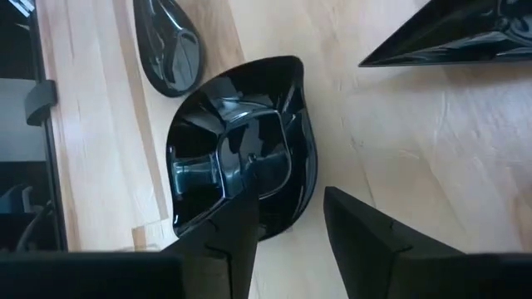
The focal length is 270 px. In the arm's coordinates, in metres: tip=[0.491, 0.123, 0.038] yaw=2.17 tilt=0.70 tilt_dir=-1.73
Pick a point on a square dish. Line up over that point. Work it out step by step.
Square dish: at (242, 149)
Going straight down, the gripper lands at: (292, 197)
Gap right in the image ~ -0.021 m
Gap up in the image ~ 0.020 m
Image right, in the arm's axes = (cos(yaw), sin(yaw)) = (cos(2.17), sin(2.17)) = (-0.564, 0.826)
Image up, in the arm's axes = (-sin(yaw), cos(yaw)) = (-0.826, -0.564)
Move = gap right * image right + gap up * image up = -0.021 * (-0.564, 0.826) + 0.020 * (-0.826, -0.564) = (-0.005, -0.029) m
New position = tip + move = (0.491, 0.123) + (-0.005, -0.029) = (0.486, 0.094) m
Distance to move = sqrt((-0.005)**2 + (-0.029)**2) = 0.029 m
Lined up before the move (within 0.02 m)? 0.029 >= 0.02, so no
